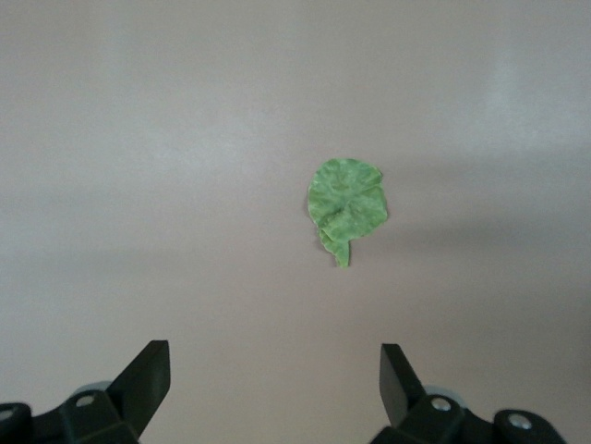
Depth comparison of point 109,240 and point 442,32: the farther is point 109,240.
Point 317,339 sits 21.1 inches from the camera.
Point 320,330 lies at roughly 20.9 inches from the camera.
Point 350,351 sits 21.0 inches from the camera.
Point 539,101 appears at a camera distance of 17.7 inches.
